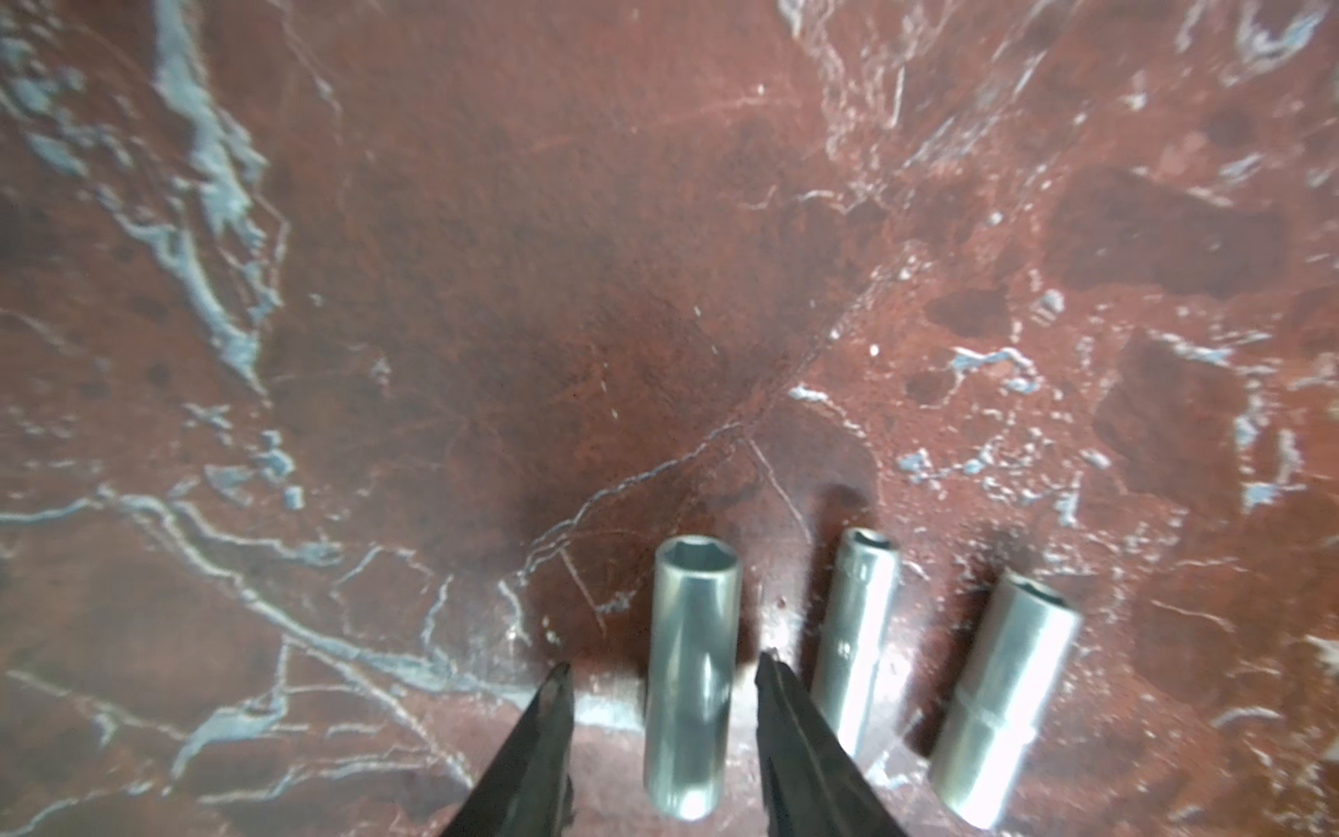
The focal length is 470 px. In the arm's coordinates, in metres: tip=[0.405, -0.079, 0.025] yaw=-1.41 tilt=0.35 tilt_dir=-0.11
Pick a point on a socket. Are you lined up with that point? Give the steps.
Socket: pixel (692, 697)
Going straight down, the gripper lands at: (669, 681)
Error right in the image ≈ 0.004 m
Error up in the image ≈ 0.003 m
Image right, in the arm's axes = (cos(yaw), sin(yaw)) = (cos(-1.41), sin(-1.41)) = (0.160, -0.987)
Image up, in the arm's axes = (-sin(yaw), cos(yaw)) = (0.987, 0.160)
Move = error right · image right + error up · image up = 0.004 · (0.160, -0.987) + 0.003 · (0.987, 0.160) = (0.004, -0.003) m
Goal = tip + move = (0.405, -0.079) + (0.004, -0.003) = (0.409, -0.082) m
Length of the move = √(0.004² + (-0.003)²) = 0.005 m
Lined up (within 0.02 m)? 0.005 < 0.02, so yes
